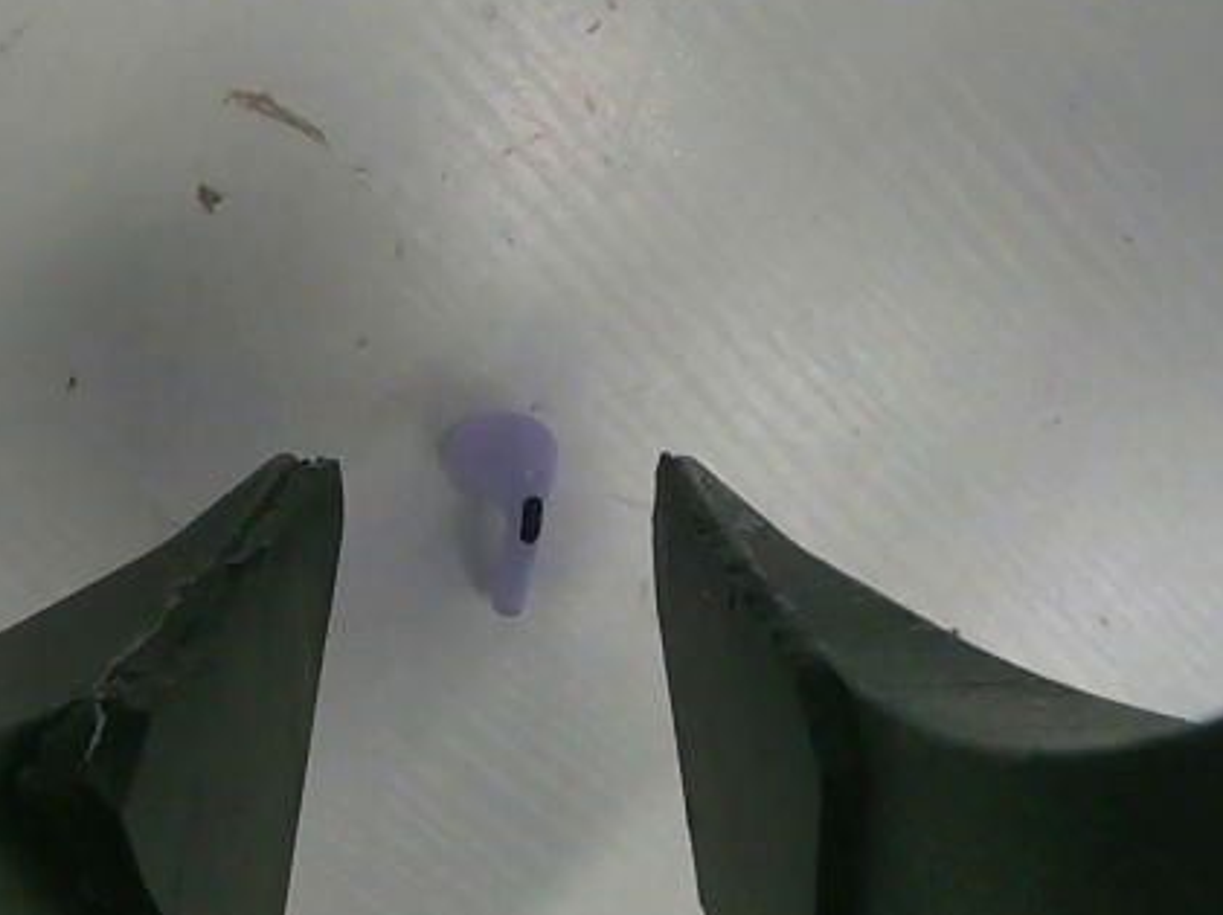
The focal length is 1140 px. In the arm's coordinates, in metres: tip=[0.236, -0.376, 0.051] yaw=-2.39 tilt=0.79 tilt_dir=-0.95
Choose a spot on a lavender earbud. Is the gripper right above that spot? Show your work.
Lavender earbud: pixel (498, 454)
Spot straight below the gripper: (468, 440)
Error right in the picture ≈ 0.004 m
Error up in the picture ≈ -0.003 m
Picture right, in the arm's axes = (cos(yaw), sin(yaw)) = (cos(-2.39), sin(-2.39)) = (-0.731, -0.683)
Picture up, in the arm's axes = (-sin(yaw), cos(yaw)) = (0.683, -0.731)
Move = error right × picture right + error up × picture up = 0.004 × (-0.731, -0.683) + (-0.003) × (0.683, -0.731) = (-0.005, -0.001) m
New position = tip + move = (0.236, -0.376) + (-0.005, -0.001) = (0.231, -0.377) m
Distance to move = √((-0.005)² + (-0.001)²) = 0.005 m
Lined up (within 0.02 m)? 0.005 < 0.02, so yes
